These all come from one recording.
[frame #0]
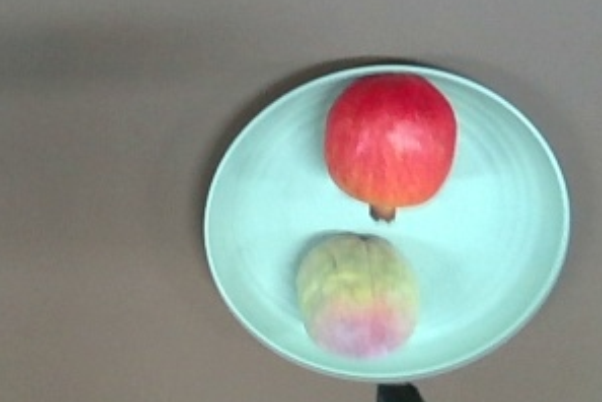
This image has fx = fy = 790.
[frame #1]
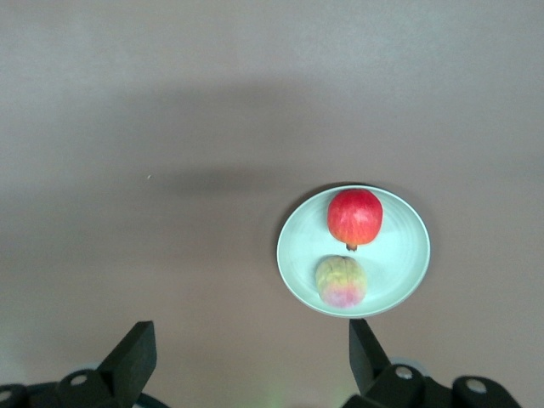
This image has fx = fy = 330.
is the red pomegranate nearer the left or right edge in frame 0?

right

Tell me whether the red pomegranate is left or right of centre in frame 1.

right

